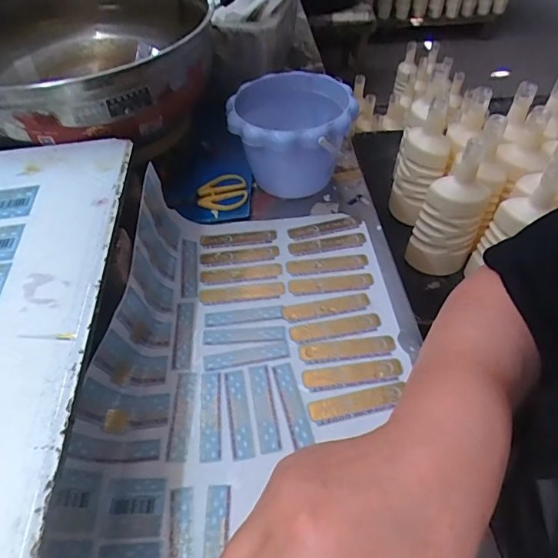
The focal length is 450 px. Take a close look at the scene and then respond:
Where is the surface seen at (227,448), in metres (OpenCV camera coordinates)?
(-0.044, 0.145, 0.388)

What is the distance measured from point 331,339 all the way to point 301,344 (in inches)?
1.22

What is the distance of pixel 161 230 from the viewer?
510 mm

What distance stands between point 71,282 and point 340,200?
14.13 inches

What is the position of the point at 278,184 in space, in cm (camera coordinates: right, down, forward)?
(-0.1, -12.8, 61.3)

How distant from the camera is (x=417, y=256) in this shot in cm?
84.6

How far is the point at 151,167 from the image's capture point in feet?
1.55

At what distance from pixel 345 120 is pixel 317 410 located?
319 mm

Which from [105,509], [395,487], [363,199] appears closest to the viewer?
[395,487]

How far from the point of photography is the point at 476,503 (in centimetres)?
18.5

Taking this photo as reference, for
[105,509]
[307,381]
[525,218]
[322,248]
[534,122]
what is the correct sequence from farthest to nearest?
[534,122]
[525,218]
[322,248]
[307,381]
[105,509]

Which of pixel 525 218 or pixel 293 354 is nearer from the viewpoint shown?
pixel 293 354

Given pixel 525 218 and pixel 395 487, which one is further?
pixel 525 218

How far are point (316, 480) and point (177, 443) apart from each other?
0.781 ft

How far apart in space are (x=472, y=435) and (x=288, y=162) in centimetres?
41.6

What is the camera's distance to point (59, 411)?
28.3cm

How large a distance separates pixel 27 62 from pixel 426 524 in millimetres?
734

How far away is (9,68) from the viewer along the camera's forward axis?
0.65 meters

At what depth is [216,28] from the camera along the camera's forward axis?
0.65 m

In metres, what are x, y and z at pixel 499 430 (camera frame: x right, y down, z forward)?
(0.104, 0.071, 0.214)

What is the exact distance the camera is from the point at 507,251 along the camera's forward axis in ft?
1.14

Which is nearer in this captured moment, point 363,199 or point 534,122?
point 363,199

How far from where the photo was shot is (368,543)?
0.17 metres
